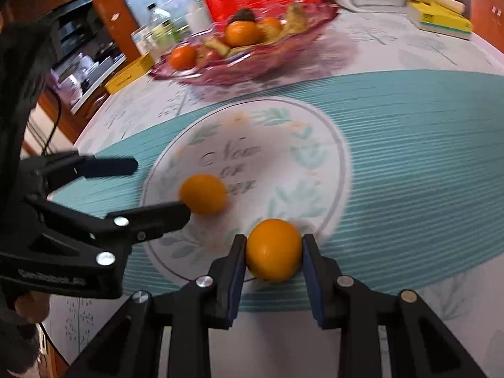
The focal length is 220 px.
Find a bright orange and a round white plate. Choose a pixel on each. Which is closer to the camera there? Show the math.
Bright orange: at (273, 250), depth ≈ 10.4 cm
Round white plate: at (279, 156), depth ≈ 17.5 cm
Compare the depths: 10.4 < 17.5
Answer: bright orange
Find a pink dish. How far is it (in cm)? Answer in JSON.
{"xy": [246, 65], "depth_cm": 18.2}
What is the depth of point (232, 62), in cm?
16.5
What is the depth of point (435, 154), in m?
0.135
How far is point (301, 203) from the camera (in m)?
0.146
